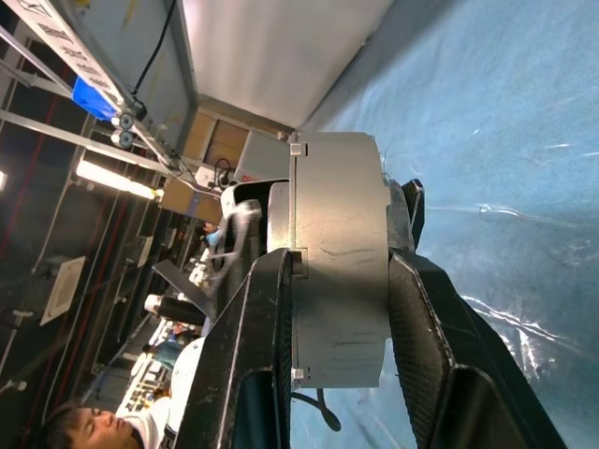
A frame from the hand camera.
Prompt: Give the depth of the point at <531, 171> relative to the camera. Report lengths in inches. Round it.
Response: 9 in

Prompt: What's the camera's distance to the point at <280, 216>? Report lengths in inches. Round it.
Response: 4 in

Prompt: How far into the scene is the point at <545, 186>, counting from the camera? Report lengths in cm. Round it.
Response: 21 cm

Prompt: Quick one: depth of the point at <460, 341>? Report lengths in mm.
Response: 63 mm

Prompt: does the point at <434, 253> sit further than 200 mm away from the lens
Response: yes

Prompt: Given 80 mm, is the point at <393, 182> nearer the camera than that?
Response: no

